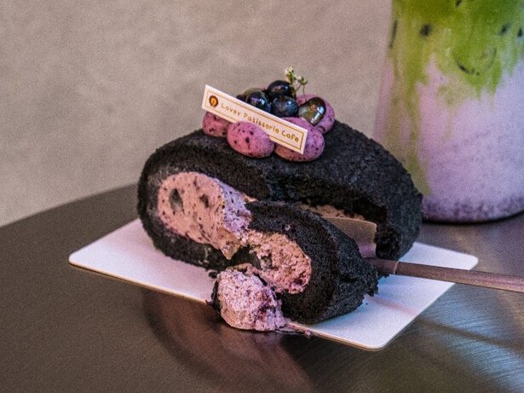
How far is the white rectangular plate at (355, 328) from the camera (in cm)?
80.8
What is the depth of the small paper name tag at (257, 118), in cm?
81.2
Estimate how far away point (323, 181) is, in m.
0.81
